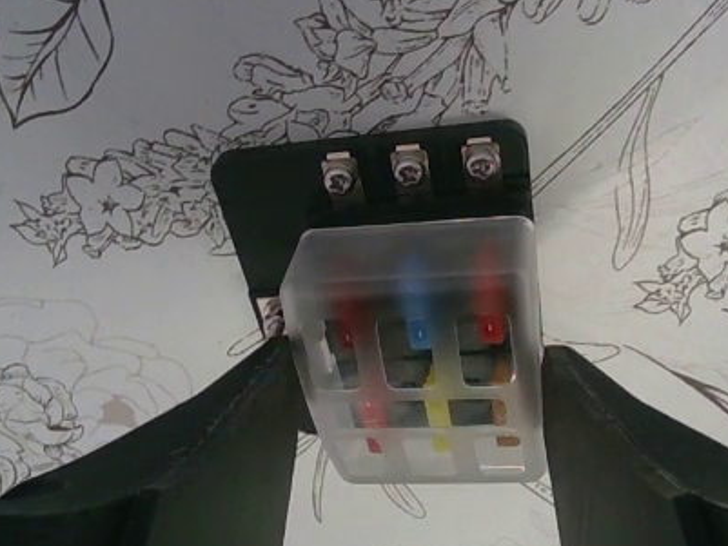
Operator: From where this photo was taken, how far away is the point at 184,305?
Robot: It's roughly 19.0 cm from the lens.
Operator: How far away does the point at 97,98 sit from the point where this was shot?
Robot: It's about 16.1 cm away.
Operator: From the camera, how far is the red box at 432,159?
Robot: No red box in view, so I can't say.
Operator: Locate the fuse box and estimate the distance from the camera (cm).
Robot: 416,323, 13.9 cm
